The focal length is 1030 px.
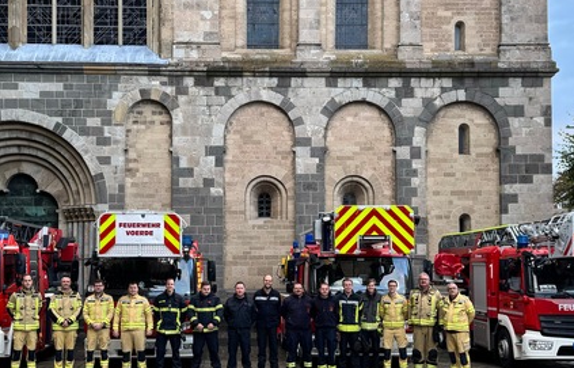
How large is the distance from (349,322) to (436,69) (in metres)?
12.8

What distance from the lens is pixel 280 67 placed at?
28646 mm

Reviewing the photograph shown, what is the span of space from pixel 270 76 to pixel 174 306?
41.1 ft

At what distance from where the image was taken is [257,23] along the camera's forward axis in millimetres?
29670

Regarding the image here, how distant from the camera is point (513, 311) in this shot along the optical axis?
62.0ft

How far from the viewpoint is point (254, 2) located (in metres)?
29.7

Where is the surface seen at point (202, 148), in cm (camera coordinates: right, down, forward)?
(-233, -97, 2843)

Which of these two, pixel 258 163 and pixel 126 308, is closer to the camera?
pixel 126 308

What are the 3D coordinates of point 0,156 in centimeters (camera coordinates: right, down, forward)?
(-802, -76, 2868)

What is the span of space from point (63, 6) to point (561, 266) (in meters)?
16.7

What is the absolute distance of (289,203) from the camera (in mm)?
28834

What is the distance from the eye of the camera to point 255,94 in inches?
1130

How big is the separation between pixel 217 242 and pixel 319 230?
782 cm

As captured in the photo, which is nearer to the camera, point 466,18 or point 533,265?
point 533,265

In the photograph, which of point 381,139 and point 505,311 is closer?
point 505,311

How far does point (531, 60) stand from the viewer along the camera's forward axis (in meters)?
29.3

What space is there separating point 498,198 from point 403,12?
5.89 metres

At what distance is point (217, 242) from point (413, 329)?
36.5 feet

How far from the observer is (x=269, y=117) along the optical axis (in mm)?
28895

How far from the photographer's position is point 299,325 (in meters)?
17.8

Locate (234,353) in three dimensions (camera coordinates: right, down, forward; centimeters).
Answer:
(-89, 286, 1746)
